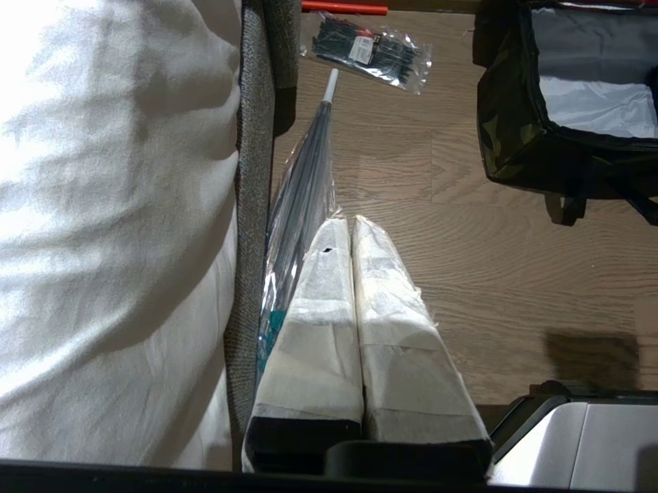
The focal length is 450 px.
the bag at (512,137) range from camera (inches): 26.5
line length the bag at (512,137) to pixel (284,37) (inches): 14.3
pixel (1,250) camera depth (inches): 5.5
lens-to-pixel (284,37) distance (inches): 21.3
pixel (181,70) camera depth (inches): 9.3
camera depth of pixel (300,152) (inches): 29.2
